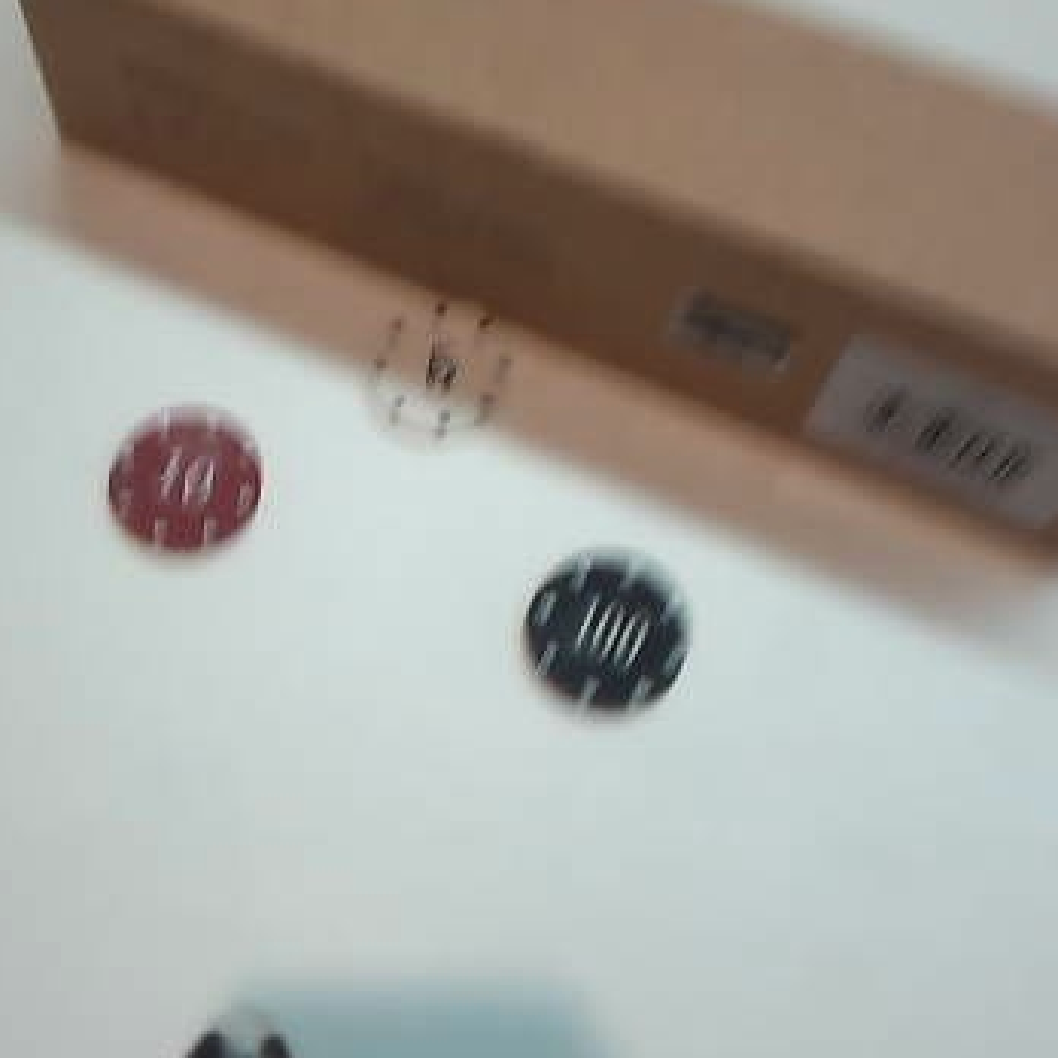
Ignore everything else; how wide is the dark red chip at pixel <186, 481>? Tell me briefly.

Somewhere near 1.5 in.

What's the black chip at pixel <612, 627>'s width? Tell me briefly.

1.5 in wide.

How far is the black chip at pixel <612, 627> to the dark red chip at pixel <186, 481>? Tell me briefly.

I'd say 4.4 in.

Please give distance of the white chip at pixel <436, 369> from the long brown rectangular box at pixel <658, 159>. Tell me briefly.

Estimated: 3.3 in.

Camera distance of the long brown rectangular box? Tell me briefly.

I'd say 11.8 in.

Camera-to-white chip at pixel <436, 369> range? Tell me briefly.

Roughly 14.1 in from the viewpoint.

